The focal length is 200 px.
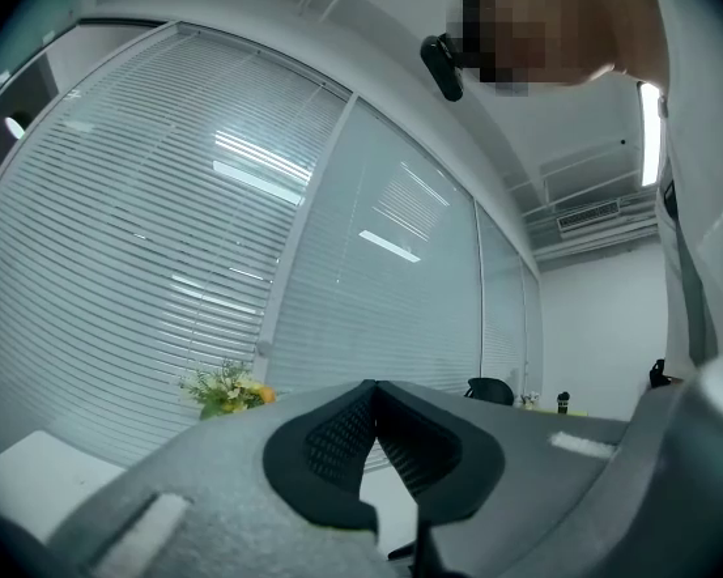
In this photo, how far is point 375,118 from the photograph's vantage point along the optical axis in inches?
34.98

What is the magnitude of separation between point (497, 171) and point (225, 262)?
3110mm

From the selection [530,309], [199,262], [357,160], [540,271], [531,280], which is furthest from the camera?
[540,271]

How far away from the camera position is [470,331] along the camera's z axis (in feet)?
3.180

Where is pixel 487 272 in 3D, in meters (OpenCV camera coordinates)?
(0.865, -0.113, 1.214)

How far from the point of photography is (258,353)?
1.426 feet

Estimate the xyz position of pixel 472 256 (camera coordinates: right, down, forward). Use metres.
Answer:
(0.701, -0.204, 1.132)

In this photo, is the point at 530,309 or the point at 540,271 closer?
the point at 530,309

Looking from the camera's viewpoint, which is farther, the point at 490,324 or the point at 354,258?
the point at 490,324

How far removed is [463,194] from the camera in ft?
4.128

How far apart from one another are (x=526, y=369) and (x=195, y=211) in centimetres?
251.3

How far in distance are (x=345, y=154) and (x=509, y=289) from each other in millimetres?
1618

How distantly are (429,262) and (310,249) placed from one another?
1.818 ft

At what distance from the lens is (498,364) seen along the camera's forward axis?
1119 mm

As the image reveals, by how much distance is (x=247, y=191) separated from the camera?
49.7cm

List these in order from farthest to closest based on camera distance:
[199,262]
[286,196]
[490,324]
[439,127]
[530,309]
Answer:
[530,309], [439,127], [490,324], [286,196], [199,262]

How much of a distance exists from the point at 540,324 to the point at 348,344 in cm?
290.0

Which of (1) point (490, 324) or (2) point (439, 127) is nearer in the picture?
(1) point (490, 324)

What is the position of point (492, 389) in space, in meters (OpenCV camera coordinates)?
(0.609, 0.474, 0.760)

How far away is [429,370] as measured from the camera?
752mm

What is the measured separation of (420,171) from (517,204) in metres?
2.506

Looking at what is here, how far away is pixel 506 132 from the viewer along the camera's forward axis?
1.465m

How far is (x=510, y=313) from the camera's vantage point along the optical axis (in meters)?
1.380
